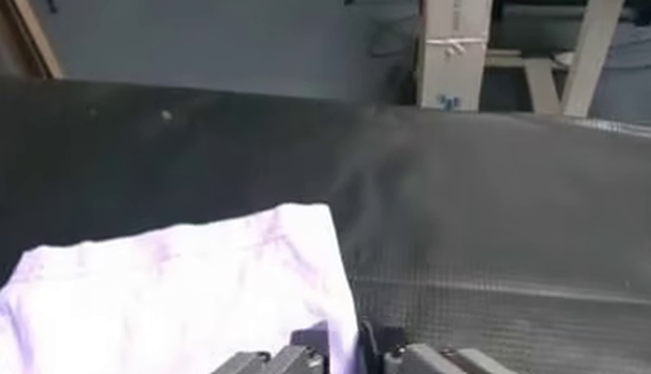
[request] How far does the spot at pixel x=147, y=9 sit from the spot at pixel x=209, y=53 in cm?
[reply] 48.9 centimeters
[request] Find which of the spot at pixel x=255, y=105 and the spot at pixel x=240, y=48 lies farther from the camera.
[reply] The spot at pixel x=240, y=48
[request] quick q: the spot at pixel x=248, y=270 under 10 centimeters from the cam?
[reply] No
